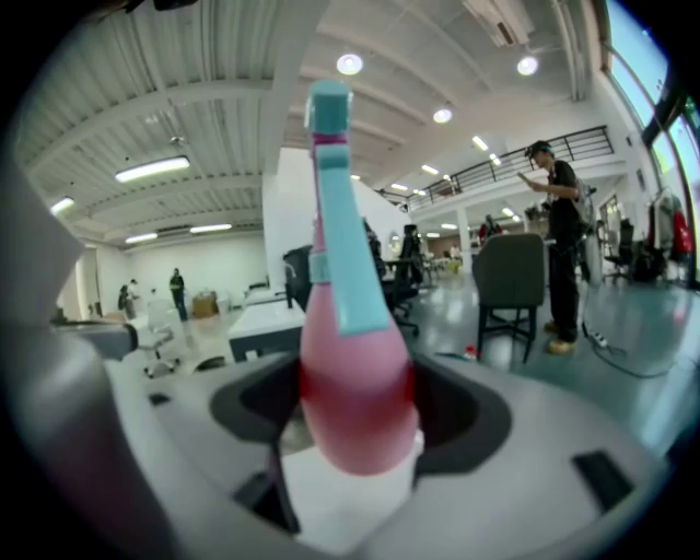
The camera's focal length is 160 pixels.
* **office chair (x, y):** (509, 273)
